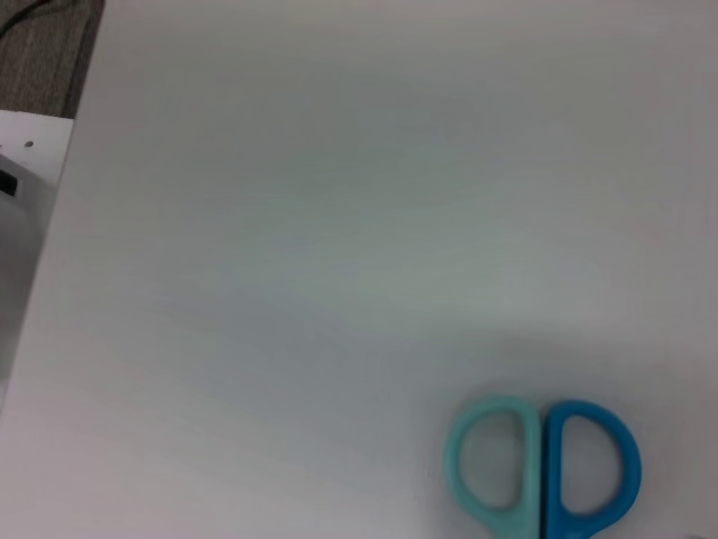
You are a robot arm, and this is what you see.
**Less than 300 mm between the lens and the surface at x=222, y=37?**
yes

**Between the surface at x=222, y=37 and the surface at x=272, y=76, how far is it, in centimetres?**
around 2.1 cm

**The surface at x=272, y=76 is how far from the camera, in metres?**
around 0.215 m

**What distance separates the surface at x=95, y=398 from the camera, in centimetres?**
around 20.0 cm

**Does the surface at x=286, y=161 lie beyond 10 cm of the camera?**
yes

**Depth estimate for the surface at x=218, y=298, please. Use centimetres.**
around 20.3 cm

